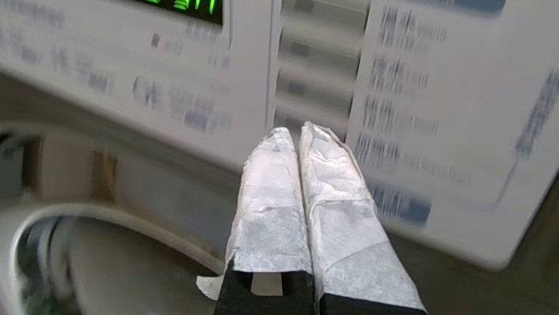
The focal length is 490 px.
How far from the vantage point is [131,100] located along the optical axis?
22.7 centimetres

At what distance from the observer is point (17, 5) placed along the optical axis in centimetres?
23.0

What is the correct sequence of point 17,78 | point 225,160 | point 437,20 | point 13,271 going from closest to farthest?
point 437,20, point 225,160, point 17,78, point 13,271

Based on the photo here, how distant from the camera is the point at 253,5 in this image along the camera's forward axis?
0.17 metres

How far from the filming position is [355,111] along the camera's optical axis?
0.17 metres

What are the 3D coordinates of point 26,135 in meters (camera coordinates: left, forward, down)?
(0.164, 0.307, -0.015)

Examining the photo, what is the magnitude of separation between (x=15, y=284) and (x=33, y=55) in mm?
341

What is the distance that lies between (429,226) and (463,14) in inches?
3.21

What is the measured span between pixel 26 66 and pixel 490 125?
9.04 inches

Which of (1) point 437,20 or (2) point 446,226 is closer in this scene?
(1) point 437,20

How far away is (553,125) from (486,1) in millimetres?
42

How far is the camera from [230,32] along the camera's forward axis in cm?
17.8

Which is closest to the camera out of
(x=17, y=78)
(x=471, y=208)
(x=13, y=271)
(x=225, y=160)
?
(x=471, y=208)

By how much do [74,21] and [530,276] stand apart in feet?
0.70

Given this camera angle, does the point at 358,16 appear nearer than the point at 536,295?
Yes

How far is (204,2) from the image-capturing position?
0.584ft

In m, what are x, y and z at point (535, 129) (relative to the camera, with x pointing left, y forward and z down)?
(-0.076, 0.149, -0.008)

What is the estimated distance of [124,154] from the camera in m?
0.26

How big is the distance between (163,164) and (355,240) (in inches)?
6.58

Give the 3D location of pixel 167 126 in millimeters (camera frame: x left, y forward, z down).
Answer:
(53, 224, -15)

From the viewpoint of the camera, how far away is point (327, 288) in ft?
0.28

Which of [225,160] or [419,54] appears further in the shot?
[225,160]

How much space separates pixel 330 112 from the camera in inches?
7.00
